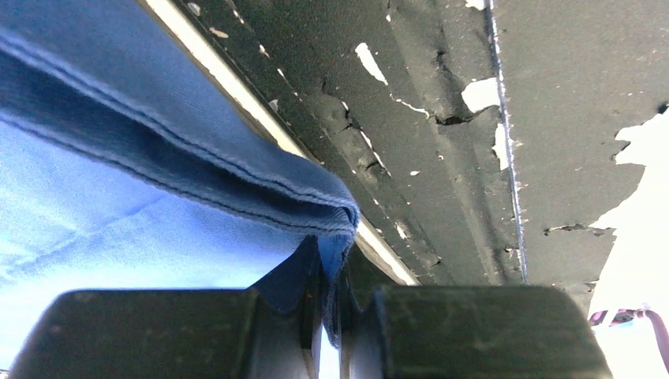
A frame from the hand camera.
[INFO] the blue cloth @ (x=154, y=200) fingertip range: 6.9 cm
